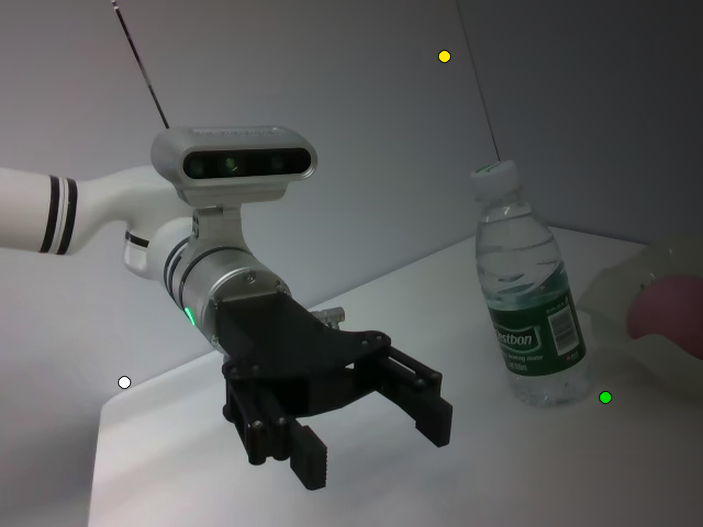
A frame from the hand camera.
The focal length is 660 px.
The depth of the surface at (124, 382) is 823 mm.
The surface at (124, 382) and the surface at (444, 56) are 581 mm apart.
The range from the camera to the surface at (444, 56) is 877 mm.
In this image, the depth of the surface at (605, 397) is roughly 479 mm.
